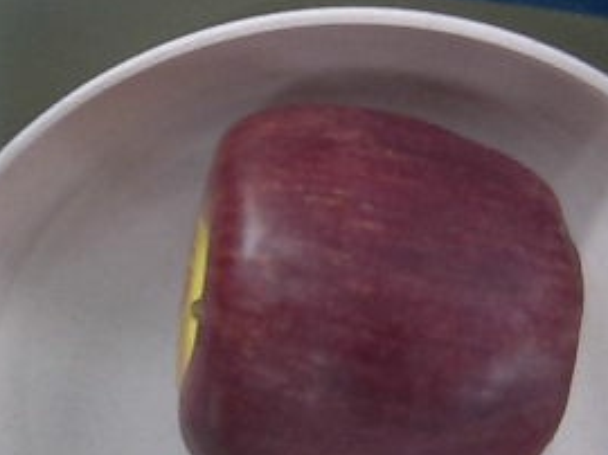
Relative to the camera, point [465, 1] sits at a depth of two hundred twenty-eight millimetres.
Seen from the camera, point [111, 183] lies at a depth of two hundred twenty-three millimetres.
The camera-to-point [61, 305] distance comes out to two hundred thirty-four millimetres.
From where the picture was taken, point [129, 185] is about two hundred twenty-five millimetres away.
